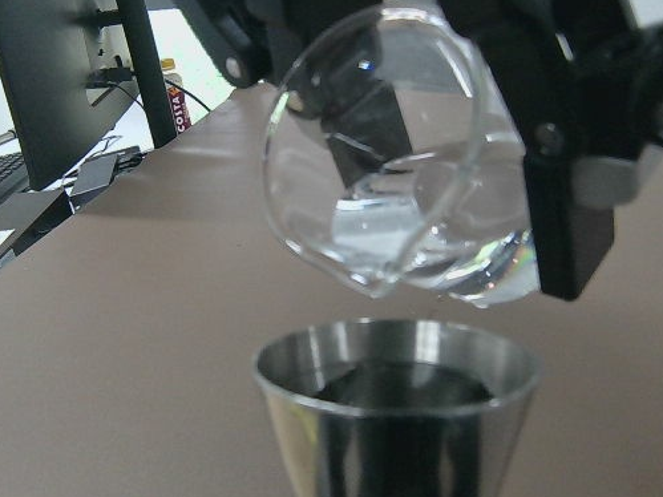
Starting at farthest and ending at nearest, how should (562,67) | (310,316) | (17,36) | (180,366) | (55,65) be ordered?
(55,65) > (17,36) > (310,316) > (180,366) > (562,67)

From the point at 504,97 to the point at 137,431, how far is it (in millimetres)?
373

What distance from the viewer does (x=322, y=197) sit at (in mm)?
138

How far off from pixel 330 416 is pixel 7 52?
64.1cm

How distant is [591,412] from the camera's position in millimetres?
386

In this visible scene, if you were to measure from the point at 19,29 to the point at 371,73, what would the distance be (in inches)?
27.20

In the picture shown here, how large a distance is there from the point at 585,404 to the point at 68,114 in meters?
0.71

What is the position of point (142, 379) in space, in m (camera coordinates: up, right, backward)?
(-0.096, -0.139, -0.458)

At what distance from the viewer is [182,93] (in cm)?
114.5

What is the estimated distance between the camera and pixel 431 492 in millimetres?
196

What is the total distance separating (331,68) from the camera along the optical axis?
0.444 ft

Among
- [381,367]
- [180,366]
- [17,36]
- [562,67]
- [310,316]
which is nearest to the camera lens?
[562,67]

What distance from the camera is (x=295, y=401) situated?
0.642ft

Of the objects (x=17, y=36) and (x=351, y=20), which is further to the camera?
(x=17, y=36)

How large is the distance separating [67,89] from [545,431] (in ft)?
2.35

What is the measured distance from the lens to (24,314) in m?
0.56

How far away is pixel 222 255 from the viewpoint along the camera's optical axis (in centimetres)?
61.5

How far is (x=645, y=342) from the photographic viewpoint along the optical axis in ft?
1.44

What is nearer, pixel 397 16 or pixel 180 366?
pixel 397 16

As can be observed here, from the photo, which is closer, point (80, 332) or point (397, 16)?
point (397, 16)

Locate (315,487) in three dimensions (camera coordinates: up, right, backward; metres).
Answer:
(-0.078, -0.005, -0.205)

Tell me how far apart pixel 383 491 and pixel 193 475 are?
0.21 meters

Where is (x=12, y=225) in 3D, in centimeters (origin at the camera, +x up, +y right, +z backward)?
(3.1, -42.4, -82.1)
